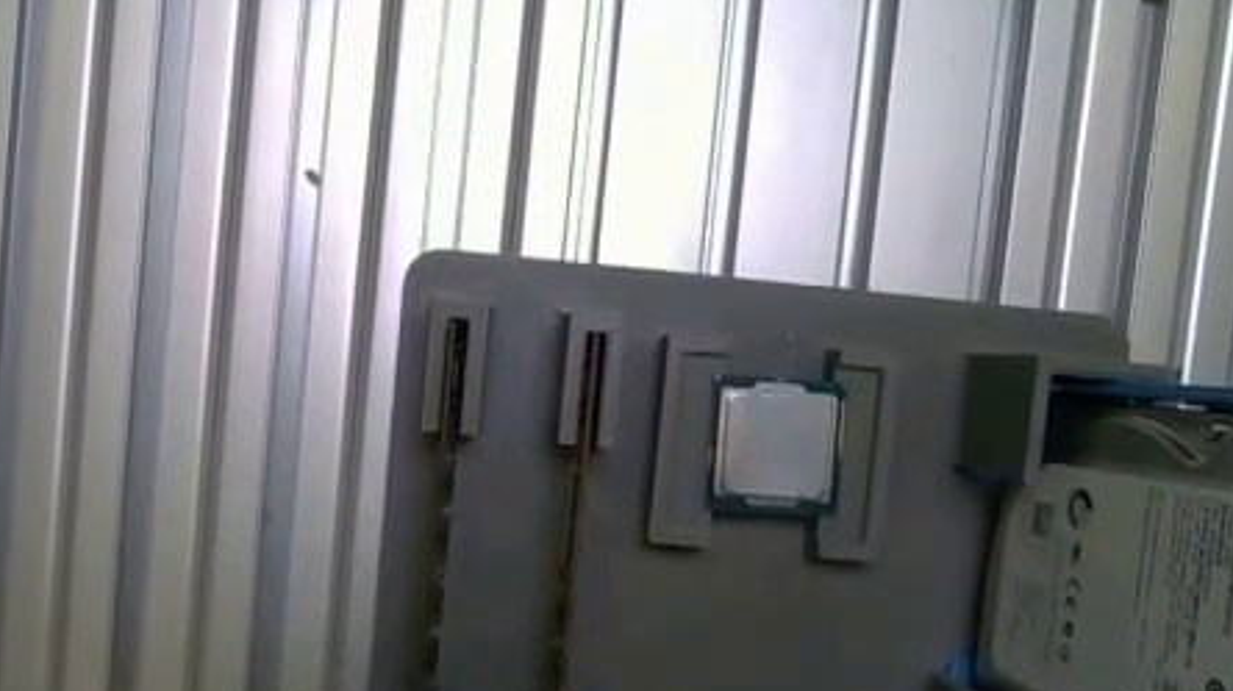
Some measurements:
> Sliding a ruler held flat across the picture from its top edge downward, which of the square silver processor or the ram does the ruler reach first?
the square silver processor
> After rotating the picture half a turn, is the square silver processor on the left or right of the hard drive?
right
> Does moving the hard drive a short way to the right in the image take it farther from the ram?
yes
> Were the ram and the square silver processor swapped, would the camera then see the ram to the left or right of the square silver processor?
right
> Picture a shutter sliding down over the image from the top. Which gets covered first: the square silver processor or the ram?
the square silver processor
